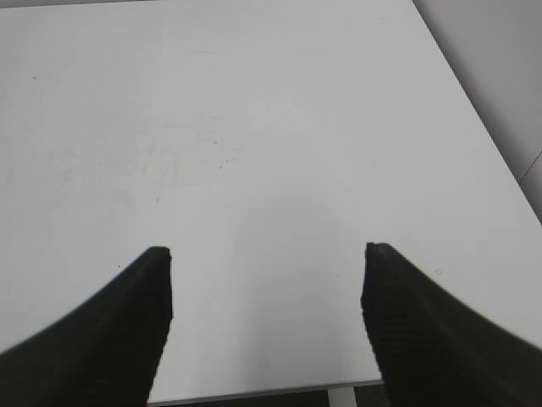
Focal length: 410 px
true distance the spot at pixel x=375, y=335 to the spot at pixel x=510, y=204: 39 centimetres.
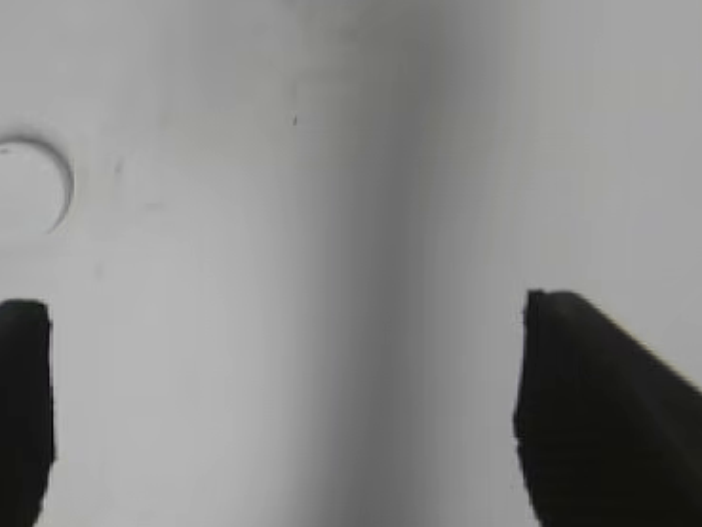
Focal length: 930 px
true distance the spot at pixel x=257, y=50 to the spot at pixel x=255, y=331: 11 centimetres.
